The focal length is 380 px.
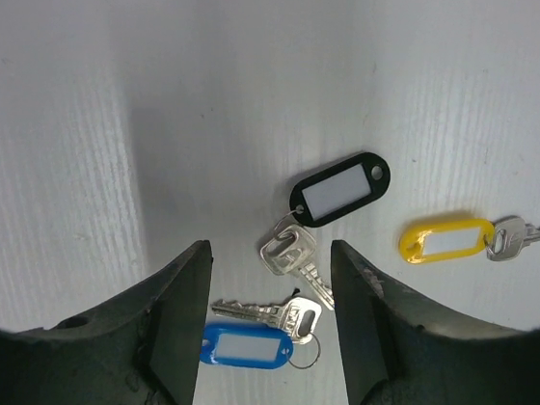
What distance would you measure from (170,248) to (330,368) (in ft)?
0.353

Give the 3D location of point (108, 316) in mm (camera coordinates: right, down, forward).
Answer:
(-33, 23, 78)

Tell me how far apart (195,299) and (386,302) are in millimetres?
58

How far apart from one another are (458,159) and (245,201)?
10.2cm

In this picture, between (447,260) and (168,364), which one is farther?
(447,260)

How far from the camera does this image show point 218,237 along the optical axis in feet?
0.534

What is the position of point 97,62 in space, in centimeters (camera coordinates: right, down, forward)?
(-6.1, -5.0, 13.3)

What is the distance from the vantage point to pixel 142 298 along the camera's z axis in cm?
8.9

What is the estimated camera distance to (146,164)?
0.483 ft

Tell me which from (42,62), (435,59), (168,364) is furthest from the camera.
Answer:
(435,59)

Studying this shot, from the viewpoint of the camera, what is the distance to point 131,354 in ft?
0.214

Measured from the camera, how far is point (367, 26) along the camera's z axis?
148mm

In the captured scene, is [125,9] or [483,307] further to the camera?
[483,307]

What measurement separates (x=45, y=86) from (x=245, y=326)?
129mm

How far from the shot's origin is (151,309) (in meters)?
0.083

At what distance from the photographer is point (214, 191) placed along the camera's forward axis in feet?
0.512

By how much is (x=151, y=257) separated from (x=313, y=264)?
7.3 cm

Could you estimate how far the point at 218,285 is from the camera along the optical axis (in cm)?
17.0

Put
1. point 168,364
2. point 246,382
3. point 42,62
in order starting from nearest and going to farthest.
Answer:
1. point 168,364
2. point 42,62
3. point 246,382

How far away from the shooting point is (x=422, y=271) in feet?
0.627

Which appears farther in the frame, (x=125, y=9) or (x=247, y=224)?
(x=247, y=224)

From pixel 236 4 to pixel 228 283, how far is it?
114mm

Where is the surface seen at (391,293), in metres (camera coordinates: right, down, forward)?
(0.029, 0.022, 0.090)
